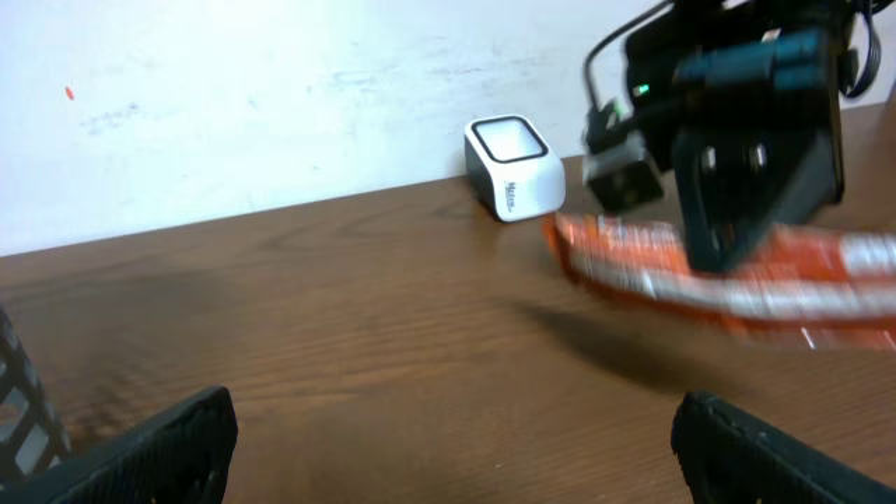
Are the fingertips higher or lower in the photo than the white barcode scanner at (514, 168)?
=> lower
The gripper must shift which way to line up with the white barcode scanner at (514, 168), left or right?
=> right
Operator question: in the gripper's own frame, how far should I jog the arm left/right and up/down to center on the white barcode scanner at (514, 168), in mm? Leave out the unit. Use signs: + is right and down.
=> [68, 63]
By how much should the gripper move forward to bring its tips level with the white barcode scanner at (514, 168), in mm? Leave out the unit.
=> 413
